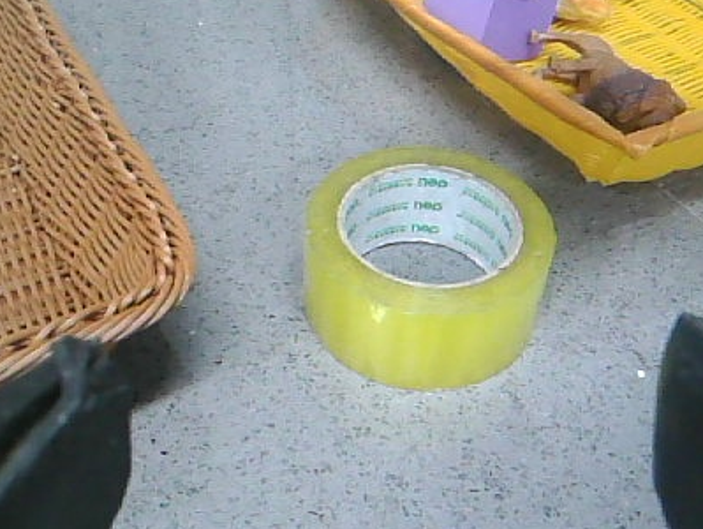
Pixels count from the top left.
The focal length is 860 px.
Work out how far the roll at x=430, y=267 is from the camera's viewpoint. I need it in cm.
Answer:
Somewhere near 43 cm.
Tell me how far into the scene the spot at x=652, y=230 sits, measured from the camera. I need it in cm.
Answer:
The spot at x=652, y=230 sits about 45 cm away.
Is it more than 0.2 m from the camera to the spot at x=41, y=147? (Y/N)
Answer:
Y
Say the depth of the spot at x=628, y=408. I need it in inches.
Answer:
Close to 14 in.
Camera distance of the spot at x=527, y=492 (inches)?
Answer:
About 13 in.
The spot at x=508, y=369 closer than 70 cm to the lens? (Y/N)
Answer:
Y
